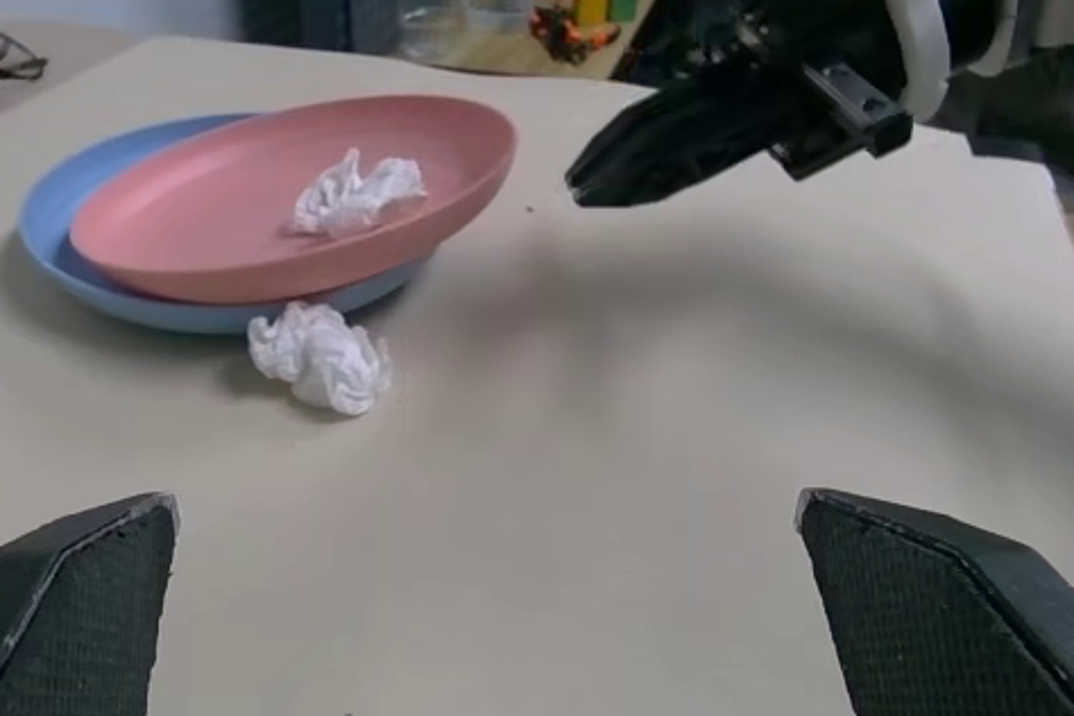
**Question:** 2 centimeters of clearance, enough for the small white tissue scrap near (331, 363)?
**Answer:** no

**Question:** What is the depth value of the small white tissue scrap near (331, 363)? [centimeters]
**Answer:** The camera is 31.3 centimeters from the small white tissue scrap near (331, 363).

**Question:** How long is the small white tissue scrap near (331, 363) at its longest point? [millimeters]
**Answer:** 54 millimeters.

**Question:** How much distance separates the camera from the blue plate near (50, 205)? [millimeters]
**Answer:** Roughly 403 millimeters from the viewpoint.

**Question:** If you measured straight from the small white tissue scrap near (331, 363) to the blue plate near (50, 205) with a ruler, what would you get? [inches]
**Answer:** Approximately 7.2 inches.

